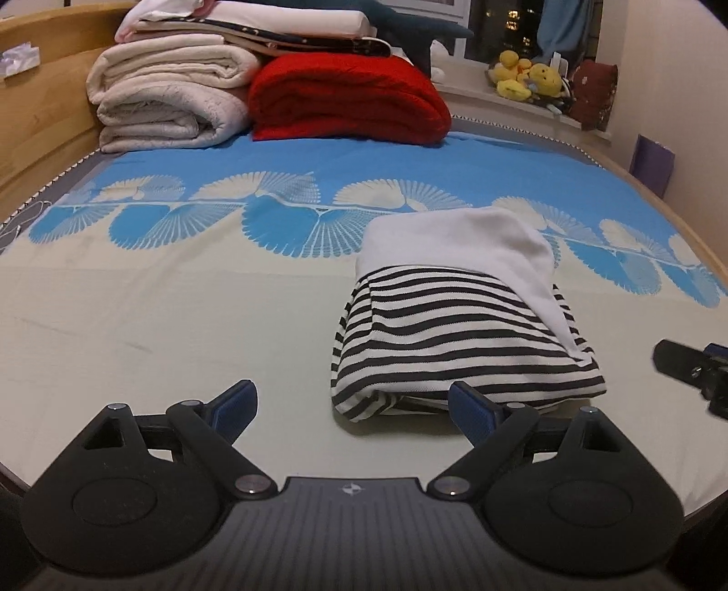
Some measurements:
Compute the depth of the spot at pixel (522, 331) in camera coordinates.
Answer: 10.9 inches
Can you tell how far the red blanket is from the camera?
Answer: 31.0 inches
how about the spot at pixel (145, 97), is it farther than 20 inches from the camera
Return a boolean.
Answer: true
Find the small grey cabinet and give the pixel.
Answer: no small grey cabinet visible
